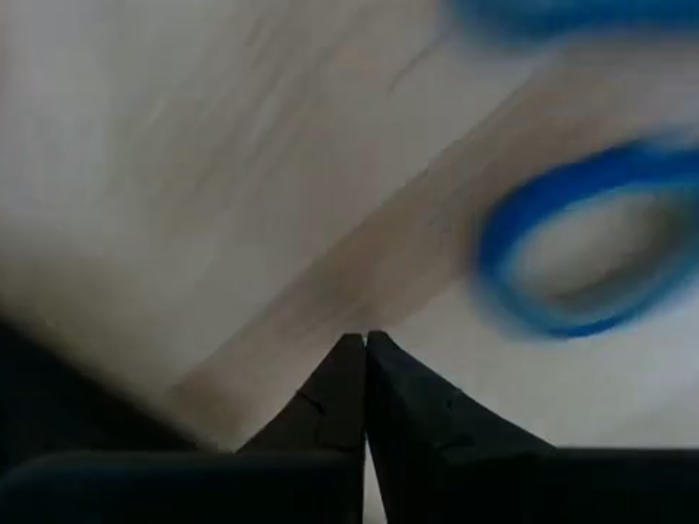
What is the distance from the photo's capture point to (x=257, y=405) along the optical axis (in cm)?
13.1

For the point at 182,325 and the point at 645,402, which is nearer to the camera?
the point at 182,325

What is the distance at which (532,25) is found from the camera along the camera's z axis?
8.8 centimetres

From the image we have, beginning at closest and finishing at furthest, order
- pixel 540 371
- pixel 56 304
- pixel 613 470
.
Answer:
pixel 613 470 < pixel 56 304 < pixel 540 371

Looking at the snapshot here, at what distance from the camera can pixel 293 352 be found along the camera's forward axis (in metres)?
0.123

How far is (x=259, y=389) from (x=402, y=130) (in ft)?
0.255

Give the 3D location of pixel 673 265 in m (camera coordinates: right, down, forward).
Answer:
(0.076, 0.001, 0.116)

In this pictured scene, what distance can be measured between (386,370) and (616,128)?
0.069 metres

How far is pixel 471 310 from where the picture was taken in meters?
0.121

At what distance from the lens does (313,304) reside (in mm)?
116

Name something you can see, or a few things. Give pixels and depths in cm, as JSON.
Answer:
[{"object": "blue handles", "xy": [596, 246], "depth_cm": 11.4}]

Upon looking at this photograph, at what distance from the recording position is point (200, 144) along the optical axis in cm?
9.6

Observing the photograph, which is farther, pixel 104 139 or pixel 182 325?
pixel 182 325

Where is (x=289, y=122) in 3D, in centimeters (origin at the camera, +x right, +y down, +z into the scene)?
(-1.2, -2.8, 9.5)

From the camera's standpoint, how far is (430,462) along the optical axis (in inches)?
2.38

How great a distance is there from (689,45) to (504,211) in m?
0.044

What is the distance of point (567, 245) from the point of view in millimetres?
113

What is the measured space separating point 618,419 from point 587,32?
10.9cm
